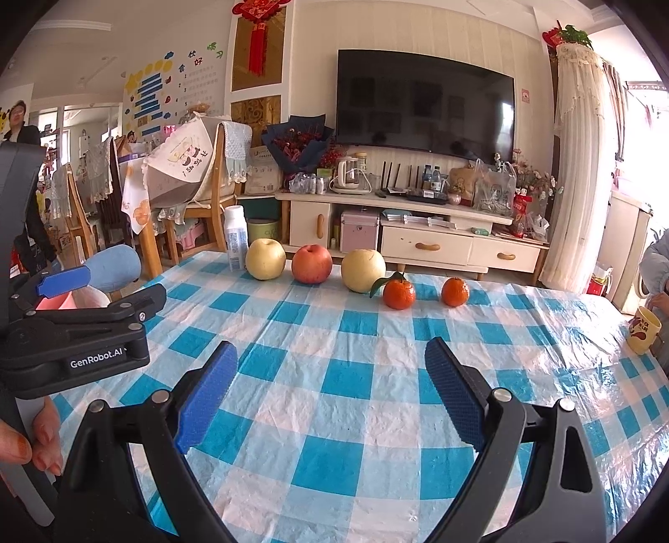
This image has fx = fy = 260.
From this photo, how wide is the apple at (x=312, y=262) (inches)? 3.0 in.
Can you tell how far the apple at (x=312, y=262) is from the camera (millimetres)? 459 mm.
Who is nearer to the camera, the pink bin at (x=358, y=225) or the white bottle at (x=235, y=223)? The white bottle.
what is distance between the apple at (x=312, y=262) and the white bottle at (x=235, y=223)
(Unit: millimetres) 178 mm.
